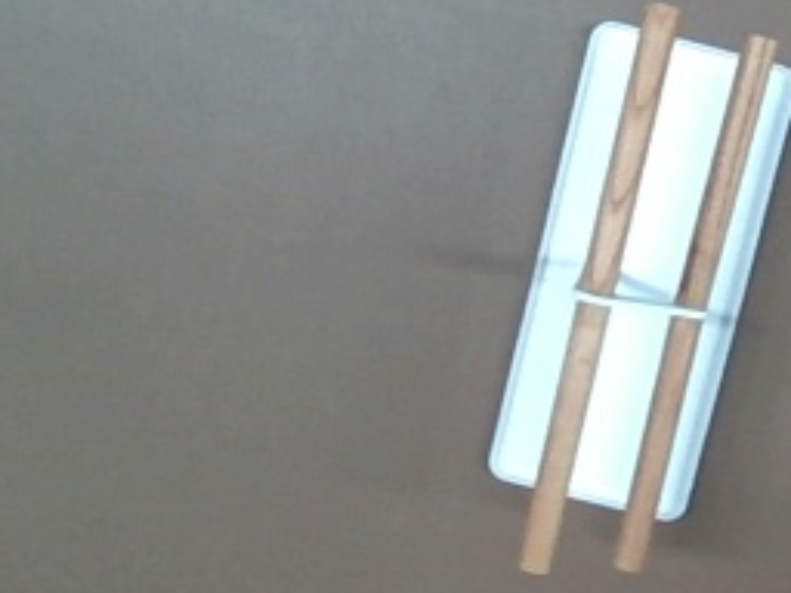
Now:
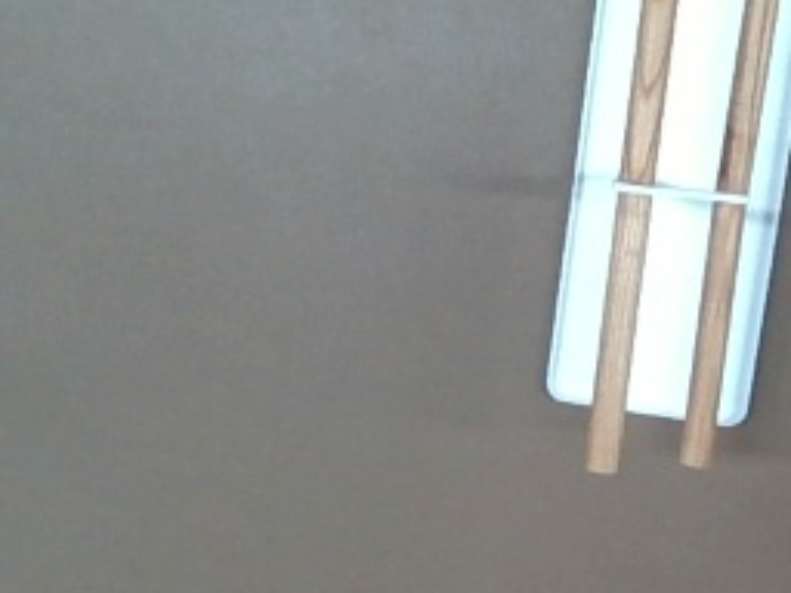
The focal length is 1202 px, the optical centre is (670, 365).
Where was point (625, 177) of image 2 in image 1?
[586, 286]
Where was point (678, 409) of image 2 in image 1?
[618, 503]
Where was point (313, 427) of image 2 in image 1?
[251, 479]
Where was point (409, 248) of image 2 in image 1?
[365, 313]
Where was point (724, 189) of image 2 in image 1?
[683, 303]
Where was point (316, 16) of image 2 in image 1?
[295, 74]
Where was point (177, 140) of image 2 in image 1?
[142, 181]
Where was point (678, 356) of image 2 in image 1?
[622, 452]
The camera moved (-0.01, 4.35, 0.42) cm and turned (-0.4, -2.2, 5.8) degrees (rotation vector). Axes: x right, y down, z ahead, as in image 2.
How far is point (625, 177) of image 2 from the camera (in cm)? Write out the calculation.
Match in image 1: (586, 286)
Lens distortion: small
Corrected for the turn = (586, 286) rotated by (0.4, 2.2, -5.8) degrees = (624, 284)
Disparity in y = 284 - 177 = 107 px
Pixels from centre = 284 - 365 = -81 px
Depth = (focal length * move down - pixels from centre * move ahead) / disparity = (1202 * 4.35 - (-81) * 0.42) / 107 = (5228.7 - (-34.02)) / 107 = 5262.72 / 107 = 49.2 cm
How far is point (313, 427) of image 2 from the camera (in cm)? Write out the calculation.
Match in image 1: (251, 479)
Lens distortion: small
Corrected for the turn = (251, 479) rotated by (0.4, 2.2, -5.8) degrees = (315, 508)
Disparity in y = 508 - 427 = 81 px
Pixels from centre = 508 - 365 = 143 px
Depth = (focal length * move down - pixels from centre * move ahead) / disparity = (1202 * 4.35 - 143 * 0.42) / 81 = (5228.7 - 60.06) / 81 = 5168.64 / 81 = 63.8 cm
